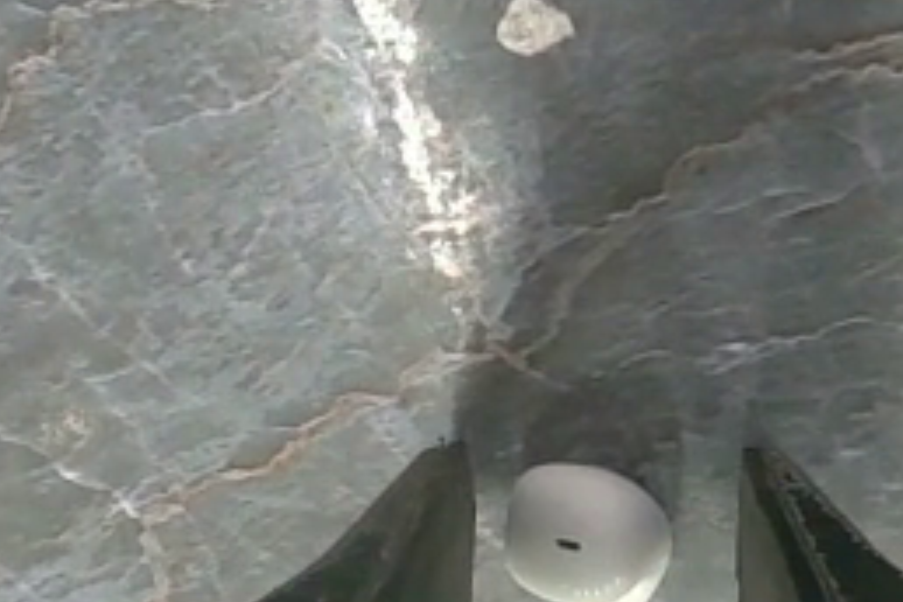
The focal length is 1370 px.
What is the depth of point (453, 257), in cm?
14.4
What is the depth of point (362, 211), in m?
0.143
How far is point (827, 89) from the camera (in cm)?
13.2
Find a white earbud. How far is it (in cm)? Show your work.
Location: (586, 530)
Opposite edges: (534, 590), (671, 529)
Apparent size = sqrt((671 - 534)**2 + (590 - 529)**2) = 150 px
Real size ~ 1.7 cm
Depth = focal length * real size / apparent size = 1370 * 1.7 / 150 = 15.5 cm
